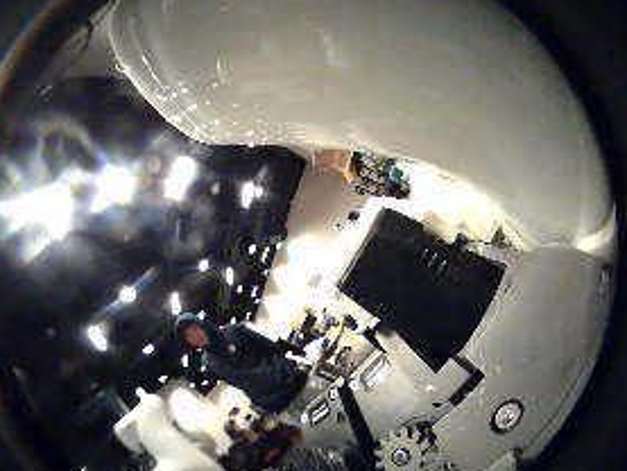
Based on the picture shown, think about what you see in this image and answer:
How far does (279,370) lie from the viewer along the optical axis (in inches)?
32.75

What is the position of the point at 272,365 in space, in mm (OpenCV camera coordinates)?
(-242, 795, 853)

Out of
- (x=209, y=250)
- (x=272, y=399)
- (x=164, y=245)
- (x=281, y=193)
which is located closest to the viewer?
(x=272, y=399)

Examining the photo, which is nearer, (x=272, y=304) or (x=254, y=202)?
(x=254, y=202)

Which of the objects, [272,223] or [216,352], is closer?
[216,352]

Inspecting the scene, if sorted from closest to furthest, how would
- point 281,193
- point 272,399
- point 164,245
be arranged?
1. point 272,399
2. point 164,245
3. point 281,193

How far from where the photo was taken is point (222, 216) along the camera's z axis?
12.473ft

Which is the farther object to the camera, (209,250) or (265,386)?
(209,250)

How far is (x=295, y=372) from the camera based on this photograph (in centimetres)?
85.1

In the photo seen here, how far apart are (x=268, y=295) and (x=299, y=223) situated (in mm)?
3323

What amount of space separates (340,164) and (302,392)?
208.4 centimetres

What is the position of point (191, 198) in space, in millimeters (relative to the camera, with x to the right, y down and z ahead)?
(-2412, -779, 2884)

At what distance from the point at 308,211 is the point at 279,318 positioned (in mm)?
4421

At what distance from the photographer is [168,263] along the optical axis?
2790mm

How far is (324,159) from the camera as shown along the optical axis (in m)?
1.971

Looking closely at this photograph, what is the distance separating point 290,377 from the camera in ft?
2.654

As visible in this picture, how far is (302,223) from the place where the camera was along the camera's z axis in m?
6.335

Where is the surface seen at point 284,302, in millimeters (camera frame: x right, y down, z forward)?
(-1153, 2648, 6401)

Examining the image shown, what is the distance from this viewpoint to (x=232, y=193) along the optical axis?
3.820 metres

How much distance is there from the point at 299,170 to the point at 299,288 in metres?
4.387

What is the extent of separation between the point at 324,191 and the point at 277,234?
2.369 meters

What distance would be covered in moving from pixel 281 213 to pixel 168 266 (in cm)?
408.4

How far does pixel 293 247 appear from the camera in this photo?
21.080ft
